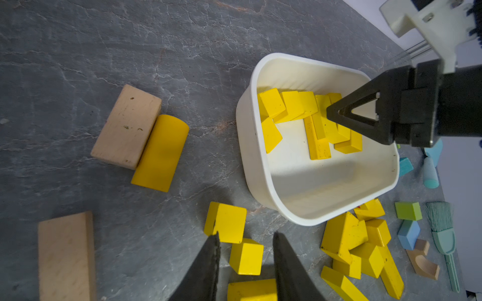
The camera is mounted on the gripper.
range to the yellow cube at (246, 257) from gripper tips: 8.1 cm.
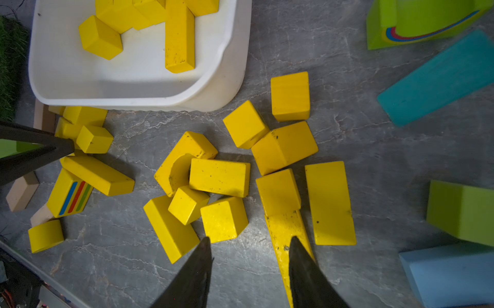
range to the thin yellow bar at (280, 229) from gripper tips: 6.1 cm.
